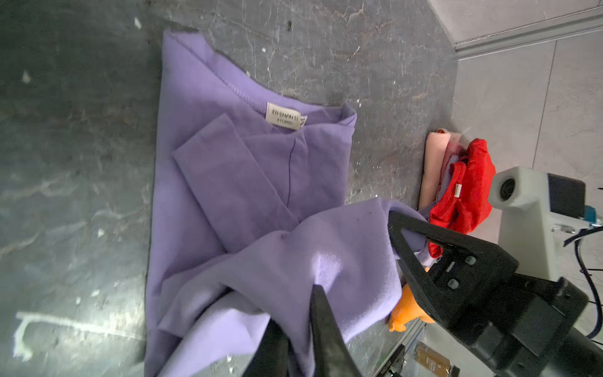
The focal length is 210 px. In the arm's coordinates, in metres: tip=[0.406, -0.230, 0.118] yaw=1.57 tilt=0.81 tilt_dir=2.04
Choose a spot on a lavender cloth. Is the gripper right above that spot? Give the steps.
Lavender cloth: at (218, 225)
Where the gripper would land: (214, 238)
Error right in the image ≈ 0.002 m
Error up in the image ≈ 0.010 m
Image right, in the arm's axes = (cos(yaw), sin(yaw)) = (cos(1.57), sin(1.57)) = (0.001, 1.000)
Image up, in the arm's axes = (-sin(yaw), cos(yaw)) = (-1.000, 0.001)
Move = error right * image right + error up * image up = 0.002 * (0.001, 1.000) + 0.010 * (-1.000, 0.001) = (-0.010, 0.002) m
Goal = tip + move = (0.406, -0.230) + (-0.010, 0.002) = (0.396, -0.228) m
Distance to move = sqrt((-0.010)^2 + 0.002^2) = 0.010 m
Lined up (within 0.02 m)? 0.010 < 0.02, so yes
